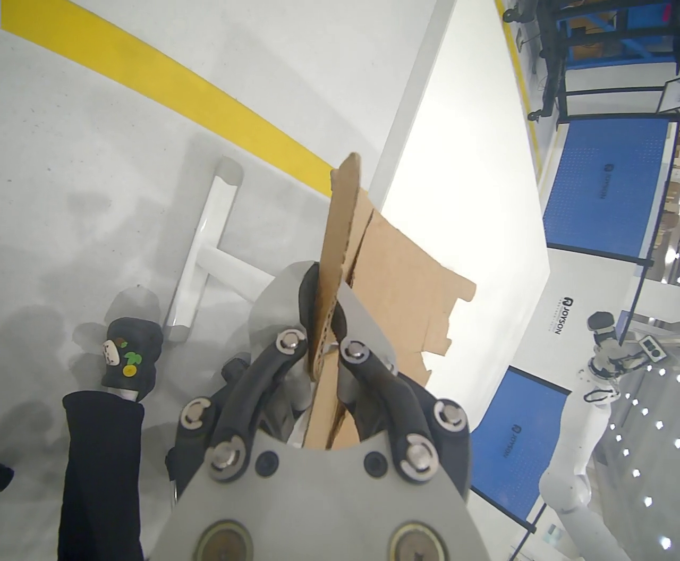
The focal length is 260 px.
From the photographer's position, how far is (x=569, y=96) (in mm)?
2520

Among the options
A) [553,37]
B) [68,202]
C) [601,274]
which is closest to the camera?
[68,202]

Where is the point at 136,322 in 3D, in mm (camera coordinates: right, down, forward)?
(-402, 80, 530)

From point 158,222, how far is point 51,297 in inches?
10.28

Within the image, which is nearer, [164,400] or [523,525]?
[164,400]

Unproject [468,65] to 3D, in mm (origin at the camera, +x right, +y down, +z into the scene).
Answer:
(97, -148, 161)

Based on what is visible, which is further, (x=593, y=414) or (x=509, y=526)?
(x=509, y=526)

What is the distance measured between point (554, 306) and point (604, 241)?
789 mm

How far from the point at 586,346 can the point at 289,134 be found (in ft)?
10.723

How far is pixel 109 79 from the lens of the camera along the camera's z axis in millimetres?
454

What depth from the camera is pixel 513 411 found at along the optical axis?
2.649 metres

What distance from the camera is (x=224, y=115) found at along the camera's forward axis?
61.0 cm

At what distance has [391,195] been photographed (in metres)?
0.150

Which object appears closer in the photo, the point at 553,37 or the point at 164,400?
the point at 164,400

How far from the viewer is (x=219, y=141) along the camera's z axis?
0.619 m

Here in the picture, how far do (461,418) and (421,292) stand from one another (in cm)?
13.0

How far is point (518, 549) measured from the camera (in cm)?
236.2

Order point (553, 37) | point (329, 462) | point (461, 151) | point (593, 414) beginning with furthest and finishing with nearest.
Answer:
point (553, 37), point (593, 414), point (461, 151), point (329, 462)

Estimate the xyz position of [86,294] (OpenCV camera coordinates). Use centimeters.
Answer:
(-51.9, 2.0, 52.8)

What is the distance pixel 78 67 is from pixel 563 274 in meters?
3.717

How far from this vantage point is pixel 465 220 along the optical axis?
22.9cm

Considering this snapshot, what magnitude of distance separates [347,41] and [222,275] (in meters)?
0.839

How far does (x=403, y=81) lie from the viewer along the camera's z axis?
0.978 metres
